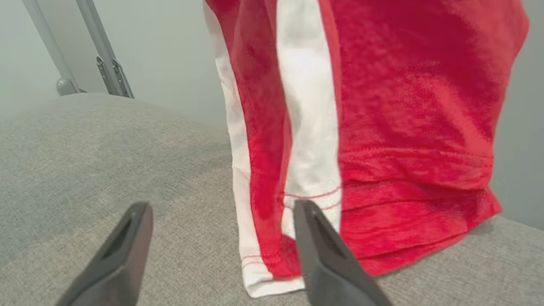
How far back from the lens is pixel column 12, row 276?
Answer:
Approximately 17.0 cm.
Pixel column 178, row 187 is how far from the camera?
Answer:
Its depth is about 22.8 cm.
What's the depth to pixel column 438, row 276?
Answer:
Depth: 16.9 cm.
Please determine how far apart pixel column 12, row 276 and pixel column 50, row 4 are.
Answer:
approx 81.0 cm
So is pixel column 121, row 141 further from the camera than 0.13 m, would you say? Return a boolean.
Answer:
true
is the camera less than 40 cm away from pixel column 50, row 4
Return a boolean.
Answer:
false
